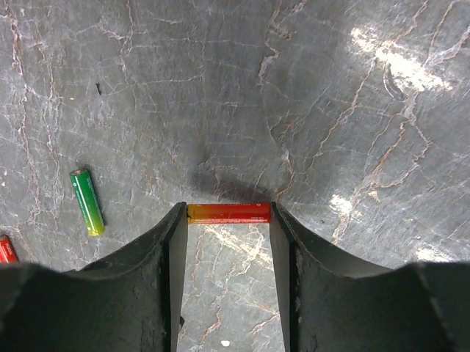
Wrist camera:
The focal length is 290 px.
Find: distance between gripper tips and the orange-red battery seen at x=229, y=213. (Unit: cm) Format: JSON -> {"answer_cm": 0.4}
